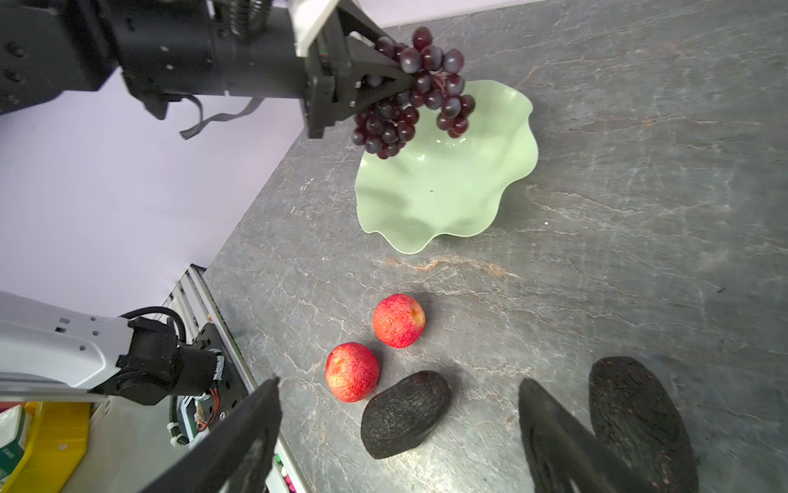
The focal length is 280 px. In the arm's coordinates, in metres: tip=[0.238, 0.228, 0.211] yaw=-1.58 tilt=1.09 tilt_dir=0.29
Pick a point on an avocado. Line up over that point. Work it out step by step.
Avocado: pixel (403, 413)
Going straight down, the gripper lands at: (505, 406)
Error right in the image: about -0.080 m
Error up in the image: about -0.005 m
Image right, in the arm's axes = (cos(yaw), sin(yaw)) = (cos(-1.58), sin(-1.58)) = (-0.009, -1.000)
Image up, in the arm's axes = (-sin(yaw), cos(yaw)) = (1.000, -0.009)
Move = error right * image right + error up * image up = -0.080 * (-0.009, -1.000) + (-0.005) * (1.000, -0.009) = (-0.004, 0.080) m
Target = tip + move = (0.238, 0.228) + (-0.004, 0.080) = (0.234, 0.308) m
Length of the move = sqrt((-0.004)^2 + 0.080^2) = 0.080 m
Lined up before the move (within 0.02 m)? 0.080 >= 0.02, so no
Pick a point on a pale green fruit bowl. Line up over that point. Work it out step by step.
Pale green fruit bowl: pixel (431, 192)
Going straight down, the gripper lands at: (505, 406)
Error right in the image: about -0.049 m
Error up in the image: about 0.243 m
Image right, in the arm's axes = (cos(yaw), sin(yaw)) = (cos(-1.58), sin(-1.58)) = (-0.009, -1.000)
Image up, in the arm's axes = (-sin(yaw), cos(yaw)) = (1.000, -0.009)
Move = error right * image right + error up * image up = -0.049 * (-0.009, -1.000) + 0.243 * (1.000, -0.009) = (0.243, 0.047) m
Target = tip + move = (0.238, 0.228) + (0.243, 0.047) = (0.481, 0.275) m
Length of the move = sqrt(0.243^2 + 0.047^2) = 0.248 m
Lined up before the move (within 0.02 m)? 0.248 >= 0.02, so no
